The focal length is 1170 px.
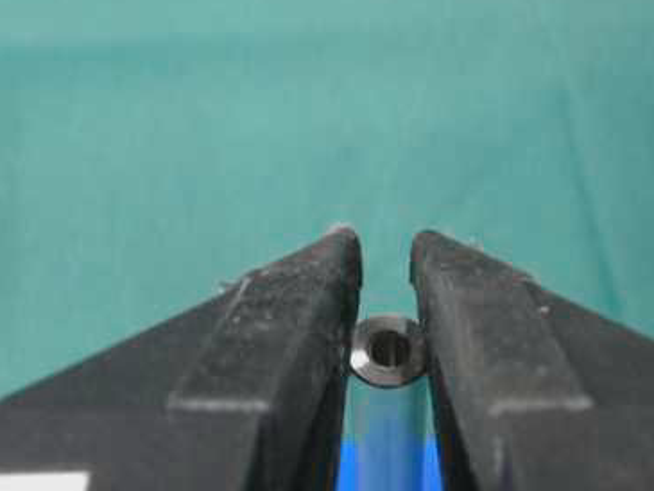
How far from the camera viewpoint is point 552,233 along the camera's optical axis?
30.9cm

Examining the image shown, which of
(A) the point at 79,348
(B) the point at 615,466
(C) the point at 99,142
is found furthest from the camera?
(C) the point at 99,142

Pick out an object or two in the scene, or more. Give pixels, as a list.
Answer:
- shaft (389, 402)

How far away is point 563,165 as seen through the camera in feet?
1.058

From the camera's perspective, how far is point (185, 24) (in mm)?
352

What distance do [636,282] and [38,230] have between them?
15.6cm

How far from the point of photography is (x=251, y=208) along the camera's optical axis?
312 millimetres

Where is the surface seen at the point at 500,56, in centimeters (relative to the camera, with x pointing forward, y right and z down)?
(34.7, 5.2, -5.7)

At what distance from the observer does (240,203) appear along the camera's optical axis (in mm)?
313

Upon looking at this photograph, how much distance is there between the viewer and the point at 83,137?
32.6 centimetres

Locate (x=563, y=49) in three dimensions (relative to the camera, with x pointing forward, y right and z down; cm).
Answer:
(34.9, 7.2, -6.0)

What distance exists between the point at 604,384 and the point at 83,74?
0.273 metres

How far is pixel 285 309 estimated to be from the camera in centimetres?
11.1

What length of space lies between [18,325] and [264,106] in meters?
0.093

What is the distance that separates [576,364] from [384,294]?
20.3cm

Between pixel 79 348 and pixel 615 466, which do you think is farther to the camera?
pixel 79 348

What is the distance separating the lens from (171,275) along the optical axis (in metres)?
0.300

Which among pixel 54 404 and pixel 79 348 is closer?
pixel 54 404
